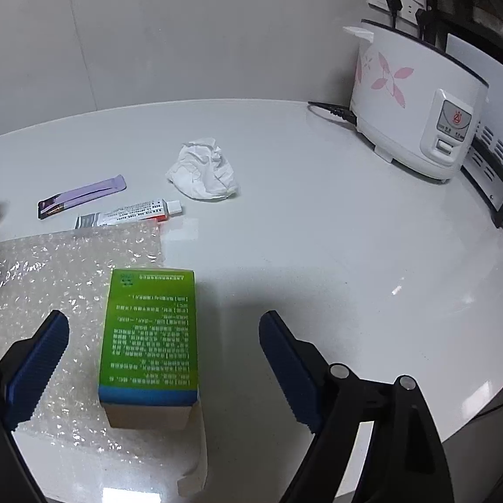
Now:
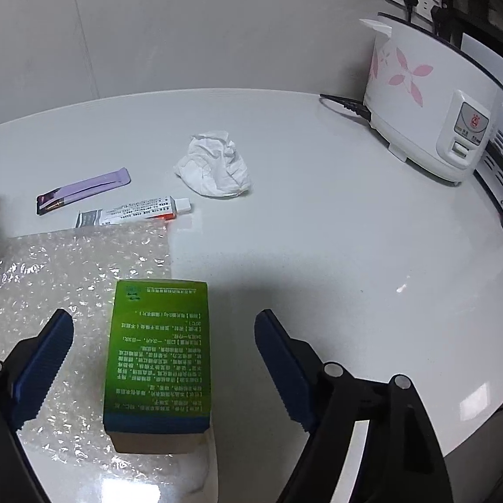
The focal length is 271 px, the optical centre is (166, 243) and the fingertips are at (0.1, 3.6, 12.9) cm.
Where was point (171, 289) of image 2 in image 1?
[161, 276]
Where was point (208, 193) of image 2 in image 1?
[198, 196]
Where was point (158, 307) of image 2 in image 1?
[150, 291]
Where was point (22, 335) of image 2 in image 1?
[23, 330]
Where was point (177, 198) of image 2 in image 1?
[169, 201]
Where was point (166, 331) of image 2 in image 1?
[156, 312]
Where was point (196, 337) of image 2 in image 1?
[183, 317]
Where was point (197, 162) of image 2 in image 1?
[188, 167]
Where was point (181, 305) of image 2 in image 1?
[170, 289]
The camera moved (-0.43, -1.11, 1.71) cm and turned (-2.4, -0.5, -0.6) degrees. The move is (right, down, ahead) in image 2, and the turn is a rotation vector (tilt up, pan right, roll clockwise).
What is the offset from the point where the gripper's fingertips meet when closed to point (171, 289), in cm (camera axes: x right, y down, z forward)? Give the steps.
Same point in image 1: (161, 276)
Lens distortion: small
With the camera's turn undone = (161, 276) rotated by (2.4, 0.5, 0.6) degrees = (163, 264)
Parallax in y = 264 − 289 = -25 px
Pixels from centre = 264 − 243 = 21 px
Depth = (focal length × move down − pixels from centre × move ahead) ÷ parallax = (271 × (-1.11) − 21 × 1.71) ÷ (-25) = (-300.81 − 35.91) ÷ (-25) = -336.72 ÷ (-25) = 13.5 cm
Right of the camera = (x − centre x) × depth ÷ focal length = (171 − 166) × 13.5 ÷ 271 = 0.2 cm
Down from the camera = (y − centre y) × depth ÷ focal length = (289 − 243) × 13.5 ÷ 271 = 2.3 cm
From the fingertips = (right, down, depth) − fingertips = (0.2, 2.3, 13.5) − (0.1, 3.6, 12.9) = (0.1, -1.3, 0.6) cm
Between the fingers? maybe
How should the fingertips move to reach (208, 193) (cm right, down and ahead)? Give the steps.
Same point in image 1: (198, 196)
Lens distortion: small
With the camera's turn undone = (198, 196) rotated by (2.4, 0.5, 0.6) degrees = (201, 185)
Parallax in y = 185 − 193 = -8 px, too small to triangulate
Depth ≈ 24.2 cm
Right of the camera = (x − centre x) × depth ÷ focal length = (208 − 166) × 24.2 ÷ 271 = 3.8 cm
Down from the camera = (y − centre y) × depth ÷ focal length = (193 − 243) × 24.2 ÷ 271 = -4.5 cm
From the fingertips = (right, down, depth) − fingertips = (3.8, -4.5, 24.2) − (0.1, 3.6, 12.9) = (3.7, -8.1, 11.3) cm
Between the fingers? no
